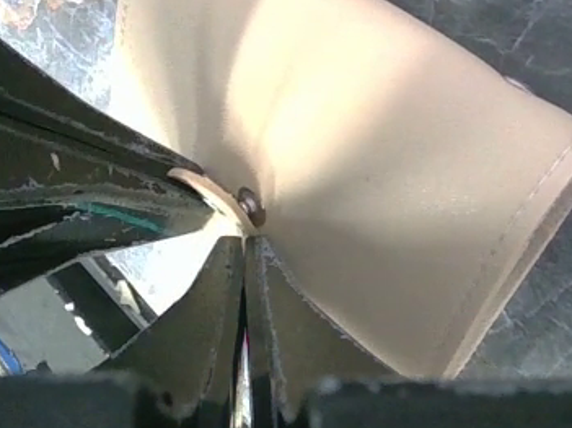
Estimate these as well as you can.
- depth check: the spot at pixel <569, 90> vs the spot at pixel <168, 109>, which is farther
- The spot at pixel <168, 109> is the farther one.
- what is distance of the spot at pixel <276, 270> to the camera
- Maybe 122 millimetres.
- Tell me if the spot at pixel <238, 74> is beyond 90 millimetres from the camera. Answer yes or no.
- Yes
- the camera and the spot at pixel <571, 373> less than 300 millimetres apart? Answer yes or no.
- Yes
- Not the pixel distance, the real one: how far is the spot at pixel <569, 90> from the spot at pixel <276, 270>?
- Somewhere around 56 millimetres.
